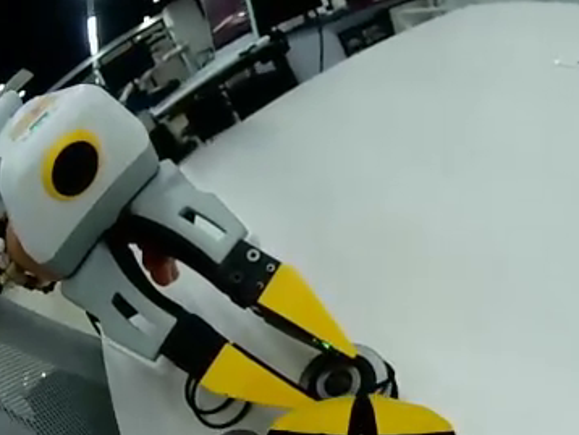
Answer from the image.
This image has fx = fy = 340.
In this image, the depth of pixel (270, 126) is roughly 19.8 inches.
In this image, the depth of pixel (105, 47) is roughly 168.7 inches.
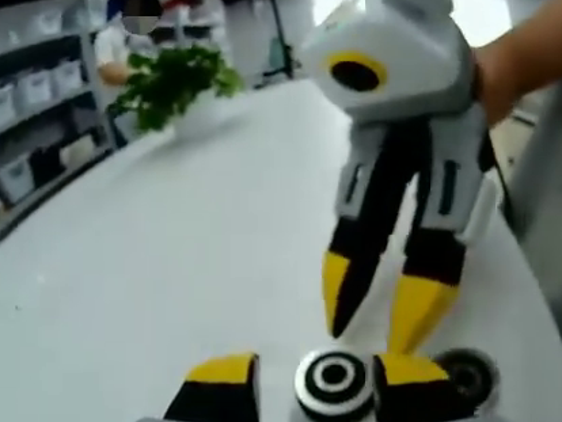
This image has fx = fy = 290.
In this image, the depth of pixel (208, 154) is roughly 24.0 inches.
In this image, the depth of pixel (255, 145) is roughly 22.3 inches.
